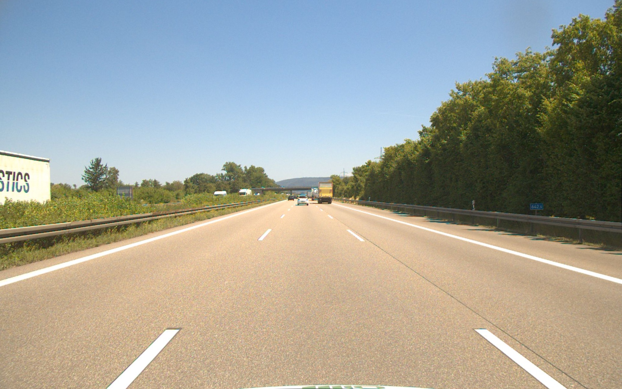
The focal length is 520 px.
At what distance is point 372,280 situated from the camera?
9.62 metres

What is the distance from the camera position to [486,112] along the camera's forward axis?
122 ft

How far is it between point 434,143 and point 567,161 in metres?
24.2

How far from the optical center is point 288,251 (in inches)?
560

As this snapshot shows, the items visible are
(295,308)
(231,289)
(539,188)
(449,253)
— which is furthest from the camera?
(539,188)

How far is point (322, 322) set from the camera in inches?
249

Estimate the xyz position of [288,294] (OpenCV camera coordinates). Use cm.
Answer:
(-44, 154, 821)

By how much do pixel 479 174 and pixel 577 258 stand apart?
2463 cm

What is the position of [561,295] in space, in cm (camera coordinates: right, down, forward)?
(385, 155, 822)

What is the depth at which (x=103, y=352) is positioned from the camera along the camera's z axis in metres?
5.09

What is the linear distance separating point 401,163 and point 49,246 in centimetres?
5368

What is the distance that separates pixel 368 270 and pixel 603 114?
15.5 meters

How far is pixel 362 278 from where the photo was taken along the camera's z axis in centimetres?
978

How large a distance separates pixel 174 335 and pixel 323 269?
5.48 metres

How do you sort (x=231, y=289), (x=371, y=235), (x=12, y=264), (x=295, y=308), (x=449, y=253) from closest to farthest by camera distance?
(x=295, y=308) < (x=231, y=289) < (x=12, y=264) < (x=449, y=253) < (x=371, y=235)

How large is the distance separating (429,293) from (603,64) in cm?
2031

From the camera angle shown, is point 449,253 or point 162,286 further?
point 449,253

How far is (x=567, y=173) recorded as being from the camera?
82.2ft

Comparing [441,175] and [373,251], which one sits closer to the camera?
[373,251]

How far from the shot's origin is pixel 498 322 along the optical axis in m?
6.43

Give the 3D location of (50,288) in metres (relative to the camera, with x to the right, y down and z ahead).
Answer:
(-4.33, 1.50, 8.52)

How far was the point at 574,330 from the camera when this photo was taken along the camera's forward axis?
6.05 m

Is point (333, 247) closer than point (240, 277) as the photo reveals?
No
